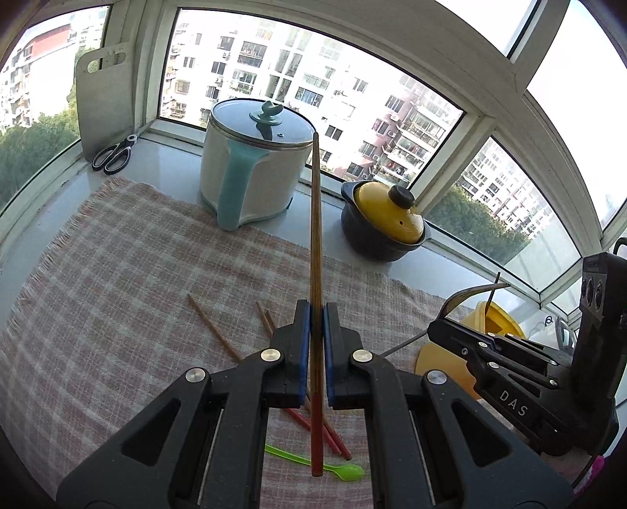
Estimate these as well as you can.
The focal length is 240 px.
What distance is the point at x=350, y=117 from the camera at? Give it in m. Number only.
0.428

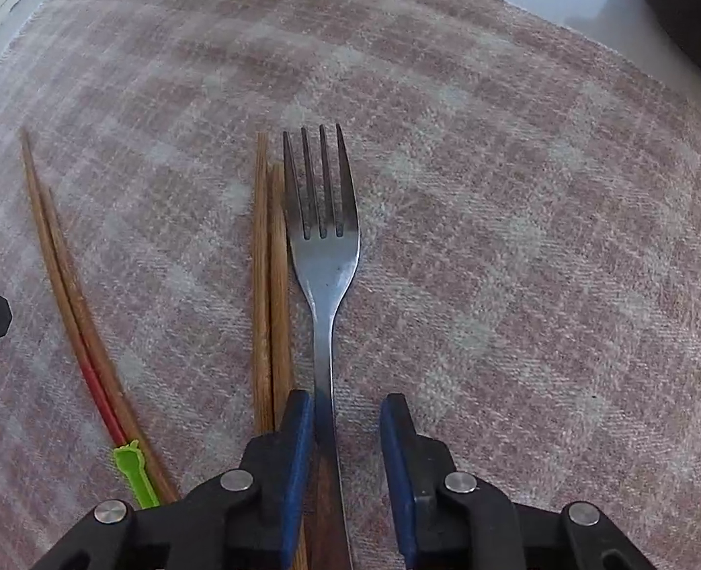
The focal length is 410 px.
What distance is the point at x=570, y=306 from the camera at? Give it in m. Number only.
0.124

